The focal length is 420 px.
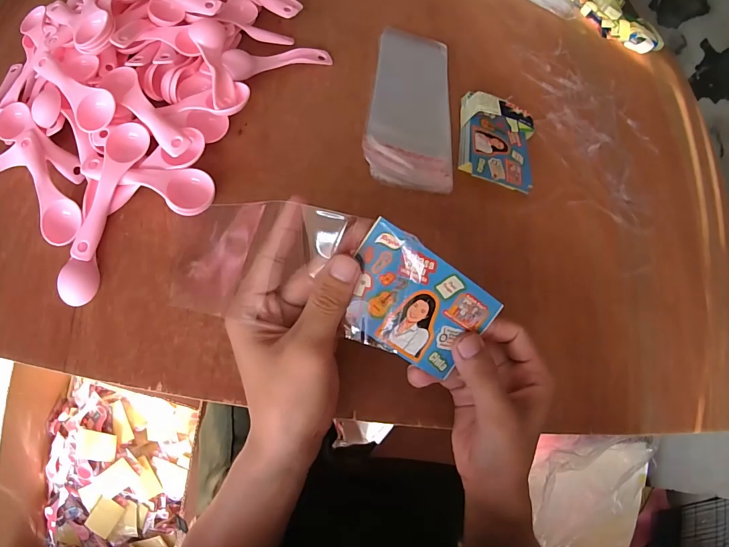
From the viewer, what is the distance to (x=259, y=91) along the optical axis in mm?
342

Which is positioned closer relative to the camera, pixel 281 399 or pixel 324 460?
pixel 281 399

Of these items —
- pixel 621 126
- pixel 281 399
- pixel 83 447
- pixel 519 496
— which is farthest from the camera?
pixel 83 447

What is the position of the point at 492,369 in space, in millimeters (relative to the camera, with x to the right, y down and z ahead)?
(75, 54, 229)

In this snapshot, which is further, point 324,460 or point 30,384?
point 30,384

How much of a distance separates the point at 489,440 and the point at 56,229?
1.107 ft

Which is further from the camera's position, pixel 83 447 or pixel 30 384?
pixel 83 447

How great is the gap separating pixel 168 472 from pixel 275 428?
77.0 centimetres

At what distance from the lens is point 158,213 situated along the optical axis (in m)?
0.287

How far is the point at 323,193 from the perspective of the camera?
327 mm

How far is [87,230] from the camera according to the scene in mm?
257

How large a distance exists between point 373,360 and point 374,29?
0.349 m

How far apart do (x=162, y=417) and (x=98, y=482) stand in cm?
22.6

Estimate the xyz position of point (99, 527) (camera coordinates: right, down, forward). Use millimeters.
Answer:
(-590, 559, 661)

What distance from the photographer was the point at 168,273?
10.90 inches

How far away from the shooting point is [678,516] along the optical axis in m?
0.762

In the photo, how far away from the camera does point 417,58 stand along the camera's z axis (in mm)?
399

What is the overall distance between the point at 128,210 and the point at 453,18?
435 mm

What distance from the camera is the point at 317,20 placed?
1.277ft

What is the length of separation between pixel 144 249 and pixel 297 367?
16.1 centimetres

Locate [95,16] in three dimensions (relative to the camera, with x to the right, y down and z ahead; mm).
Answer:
(-214, -227, 245)

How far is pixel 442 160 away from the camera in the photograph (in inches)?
14.08

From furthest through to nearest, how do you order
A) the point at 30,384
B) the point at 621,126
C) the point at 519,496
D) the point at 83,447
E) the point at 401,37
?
the point at 83,447 > the point at 30,384 > the point at 621,126 > the point at 401,37 > the point at 519,496
